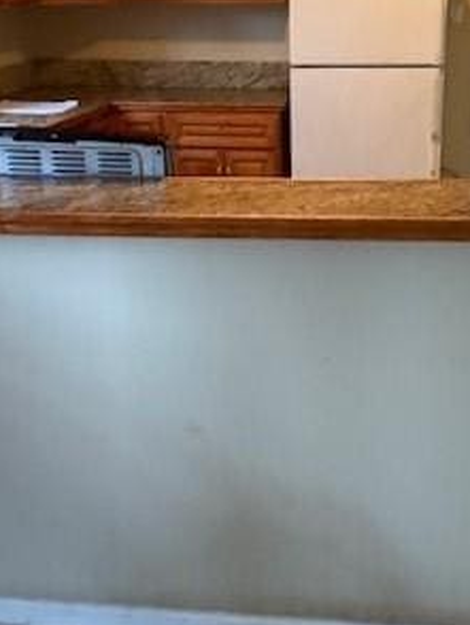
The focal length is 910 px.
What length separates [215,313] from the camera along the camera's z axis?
185 cm

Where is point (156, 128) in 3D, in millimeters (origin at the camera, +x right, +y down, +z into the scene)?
(-385, -910, 4504)

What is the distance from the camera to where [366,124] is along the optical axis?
4.13 m

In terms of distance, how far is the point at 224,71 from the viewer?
194 inches

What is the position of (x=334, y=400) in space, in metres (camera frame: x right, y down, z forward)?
(0.21, 0.18, 1.88)

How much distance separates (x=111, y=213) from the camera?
5.82 feet

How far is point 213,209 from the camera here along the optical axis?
1771 mm

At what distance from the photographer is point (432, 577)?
197cm

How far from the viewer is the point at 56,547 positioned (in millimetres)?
2115

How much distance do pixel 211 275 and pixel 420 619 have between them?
881 mm

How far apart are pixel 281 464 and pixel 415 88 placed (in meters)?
2.57

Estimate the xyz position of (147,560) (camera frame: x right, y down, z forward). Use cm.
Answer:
(-19, 54, 208)

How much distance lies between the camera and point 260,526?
200 cm

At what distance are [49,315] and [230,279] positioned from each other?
0.39m

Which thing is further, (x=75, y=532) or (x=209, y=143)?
(x=209, y=143)

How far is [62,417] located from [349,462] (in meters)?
0.62

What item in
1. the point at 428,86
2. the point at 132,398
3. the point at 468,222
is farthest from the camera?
the point at 428,86

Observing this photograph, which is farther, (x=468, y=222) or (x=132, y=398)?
(x=132, y=398)

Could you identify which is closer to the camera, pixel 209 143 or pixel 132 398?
pixel 132 398

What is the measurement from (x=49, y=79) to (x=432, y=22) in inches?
88.3

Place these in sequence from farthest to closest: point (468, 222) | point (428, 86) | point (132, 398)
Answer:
point (428, 86) → point (132, 398) → point (468, 222)

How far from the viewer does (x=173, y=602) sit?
2102 millimetres

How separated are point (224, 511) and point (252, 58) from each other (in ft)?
11.2
